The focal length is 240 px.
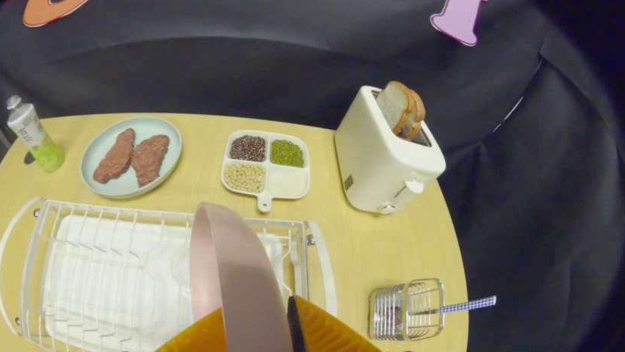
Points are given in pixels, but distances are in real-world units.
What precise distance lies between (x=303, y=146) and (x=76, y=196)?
50.3 centimetres

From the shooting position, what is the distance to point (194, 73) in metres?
0.494

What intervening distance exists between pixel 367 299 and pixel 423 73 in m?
0.660

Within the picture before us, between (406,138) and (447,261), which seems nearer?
(406,138)

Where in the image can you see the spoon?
(464,306)

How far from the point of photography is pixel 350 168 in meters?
0.451

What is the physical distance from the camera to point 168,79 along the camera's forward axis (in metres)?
0.484

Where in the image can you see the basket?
[406,309]

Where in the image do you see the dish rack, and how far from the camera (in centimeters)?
[113, 283], 23.5 centimeters

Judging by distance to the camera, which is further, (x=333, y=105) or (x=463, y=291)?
(x=333, y=105)

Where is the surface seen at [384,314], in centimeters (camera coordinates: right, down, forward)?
(12.1, 23.1, 30.2)

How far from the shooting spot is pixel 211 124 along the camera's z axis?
527mm

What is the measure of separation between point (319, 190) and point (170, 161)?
0.298 m

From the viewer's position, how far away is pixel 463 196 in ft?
2.887

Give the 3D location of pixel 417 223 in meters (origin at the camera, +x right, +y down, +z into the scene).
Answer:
(0.243, 0.114, 0.511)

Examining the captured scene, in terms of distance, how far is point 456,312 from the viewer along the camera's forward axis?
0.387 meters

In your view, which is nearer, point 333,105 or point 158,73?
point 158,73

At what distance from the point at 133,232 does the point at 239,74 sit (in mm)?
463

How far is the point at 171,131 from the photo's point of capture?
0.450 meters

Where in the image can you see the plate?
[241,283]

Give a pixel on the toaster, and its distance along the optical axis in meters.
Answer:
(385, 157), 0.362 meters

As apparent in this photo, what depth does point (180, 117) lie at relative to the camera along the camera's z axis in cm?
51.8
